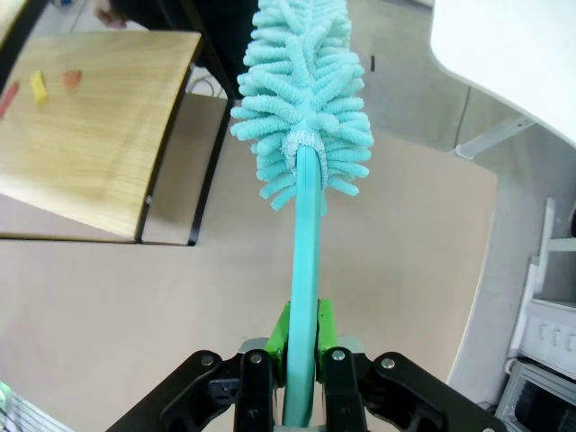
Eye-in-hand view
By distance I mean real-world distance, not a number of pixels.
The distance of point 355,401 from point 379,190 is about 36 cm.
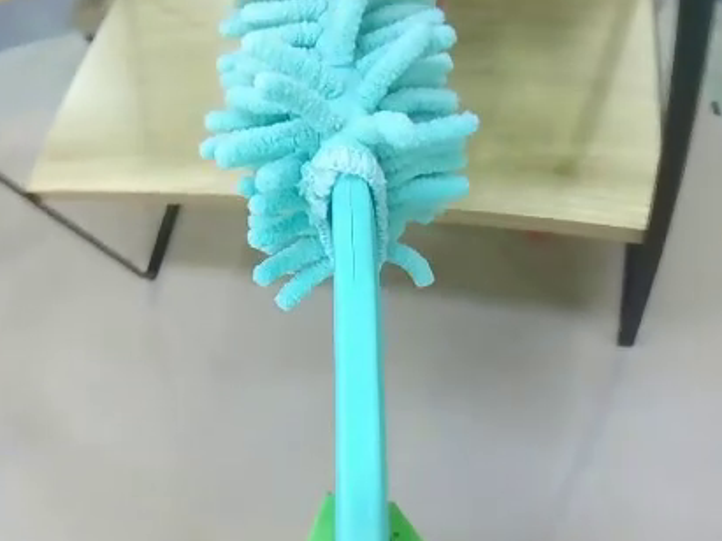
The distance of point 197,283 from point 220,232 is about 5 cm.
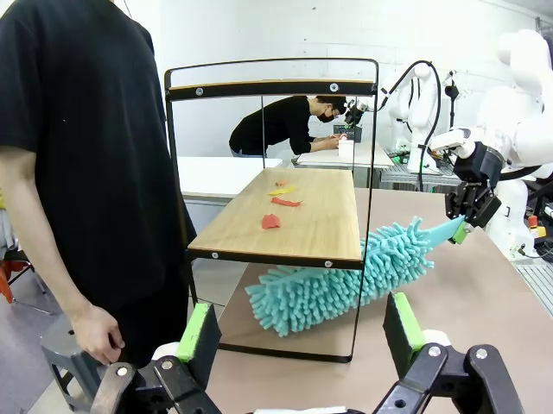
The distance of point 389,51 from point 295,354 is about 346 cm.
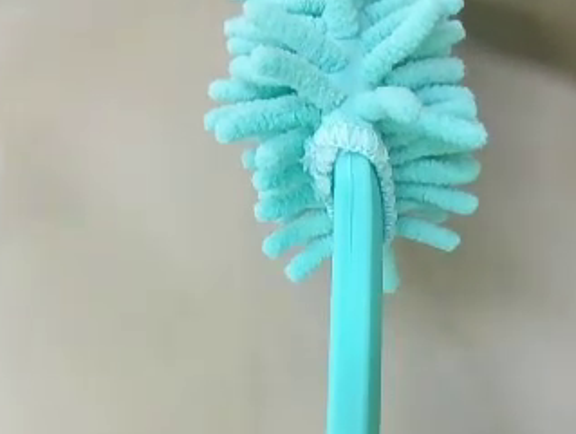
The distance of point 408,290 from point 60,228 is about 23 cm.
